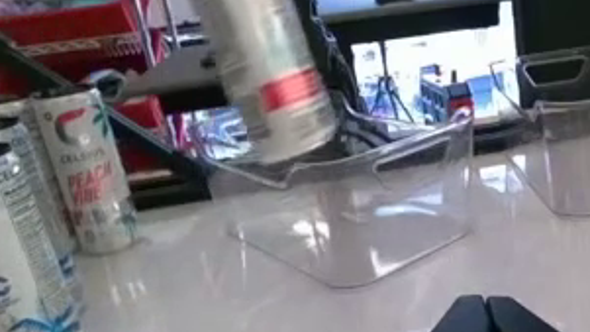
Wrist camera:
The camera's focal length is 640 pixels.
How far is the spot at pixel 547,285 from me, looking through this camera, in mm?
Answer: approximately 434 mm
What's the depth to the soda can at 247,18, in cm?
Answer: approximately 39.7 cm
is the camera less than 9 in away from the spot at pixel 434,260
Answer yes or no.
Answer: no
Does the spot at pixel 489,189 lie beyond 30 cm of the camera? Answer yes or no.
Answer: yes
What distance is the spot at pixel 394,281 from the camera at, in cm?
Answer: approximately 48.8 cm
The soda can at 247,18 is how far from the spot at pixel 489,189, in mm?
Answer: approximately 337 mm
